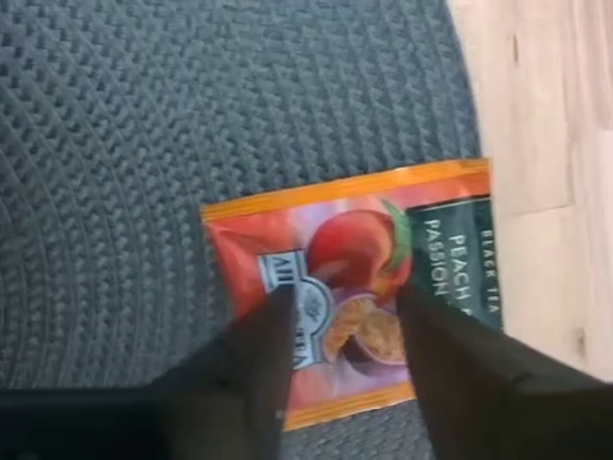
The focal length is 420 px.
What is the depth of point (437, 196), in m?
0.10
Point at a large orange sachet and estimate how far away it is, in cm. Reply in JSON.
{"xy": [348, 237], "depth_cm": 9.4}
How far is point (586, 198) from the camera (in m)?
0.10
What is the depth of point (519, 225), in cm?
10.1
